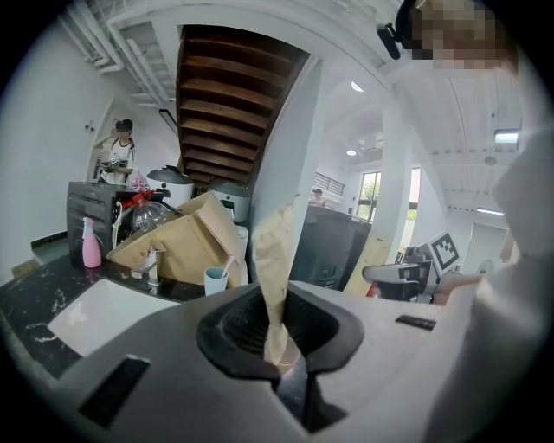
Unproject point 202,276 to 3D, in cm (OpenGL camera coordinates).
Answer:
(-30.4, -23.9, -46.8)

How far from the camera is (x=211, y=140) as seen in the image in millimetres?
1719

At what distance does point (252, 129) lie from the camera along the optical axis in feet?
5.292

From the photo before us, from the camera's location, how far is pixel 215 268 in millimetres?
432

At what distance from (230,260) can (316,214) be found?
2.406 feet

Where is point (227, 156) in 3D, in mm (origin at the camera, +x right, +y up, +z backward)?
(-837, 1068, -2029)

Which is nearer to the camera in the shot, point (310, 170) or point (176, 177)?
point (310, 170)

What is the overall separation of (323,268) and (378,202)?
2.747ft

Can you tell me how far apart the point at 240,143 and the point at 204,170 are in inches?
34.44

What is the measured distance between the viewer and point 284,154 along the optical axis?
1.213m

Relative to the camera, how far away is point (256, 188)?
2.451 metres

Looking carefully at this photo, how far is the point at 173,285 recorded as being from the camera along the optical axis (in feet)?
1.344

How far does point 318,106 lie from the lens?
747 millimetres

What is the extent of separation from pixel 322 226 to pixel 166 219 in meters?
1.074

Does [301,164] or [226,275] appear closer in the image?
[226,275]

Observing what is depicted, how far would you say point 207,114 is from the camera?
1.310m

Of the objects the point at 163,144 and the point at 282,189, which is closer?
the point at 282,189
